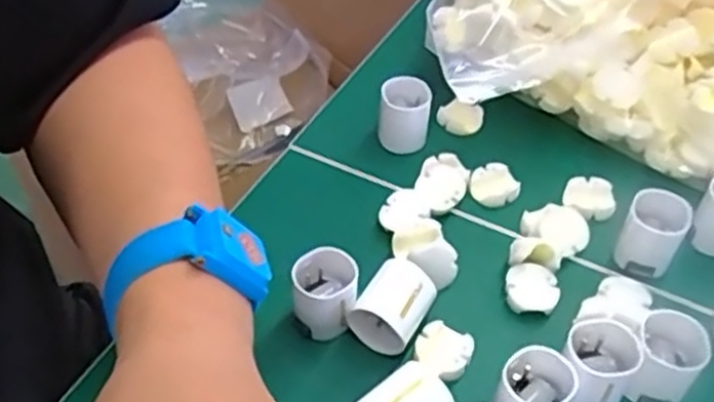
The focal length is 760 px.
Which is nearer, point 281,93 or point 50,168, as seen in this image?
point 50,168

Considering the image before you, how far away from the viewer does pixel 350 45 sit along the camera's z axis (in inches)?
40.83

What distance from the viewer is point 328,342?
0.367 m

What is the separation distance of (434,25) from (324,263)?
172 mm

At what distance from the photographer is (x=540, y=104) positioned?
471 mm

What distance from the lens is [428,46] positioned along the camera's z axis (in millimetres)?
457

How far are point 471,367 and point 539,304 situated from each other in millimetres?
48

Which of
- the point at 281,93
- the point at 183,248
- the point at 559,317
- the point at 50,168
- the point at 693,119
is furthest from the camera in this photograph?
the point at 281,93

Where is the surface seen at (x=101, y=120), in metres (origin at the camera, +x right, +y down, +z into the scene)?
(-0.110, -0.035, 0.320)

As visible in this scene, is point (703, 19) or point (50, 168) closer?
point (50, 168)

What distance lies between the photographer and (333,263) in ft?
1.192

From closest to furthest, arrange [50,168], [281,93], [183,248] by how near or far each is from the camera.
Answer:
[183,248] < [50,168] < [281,93]

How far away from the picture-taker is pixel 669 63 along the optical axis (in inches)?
18.05

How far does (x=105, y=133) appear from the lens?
316 millimetres

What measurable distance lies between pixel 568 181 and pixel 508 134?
5.3cm

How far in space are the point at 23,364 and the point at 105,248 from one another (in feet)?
0.234

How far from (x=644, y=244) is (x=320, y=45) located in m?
0.724

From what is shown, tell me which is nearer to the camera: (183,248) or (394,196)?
(183,248)

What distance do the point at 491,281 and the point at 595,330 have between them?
67 millimetres

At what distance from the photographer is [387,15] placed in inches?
37.49

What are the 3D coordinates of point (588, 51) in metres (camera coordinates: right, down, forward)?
(0.132, -0.085, 0.443)

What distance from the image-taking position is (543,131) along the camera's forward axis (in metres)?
0.478

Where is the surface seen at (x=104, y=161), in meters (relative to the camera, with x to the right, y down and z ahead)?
(-0.107, -0.017, 0.314)
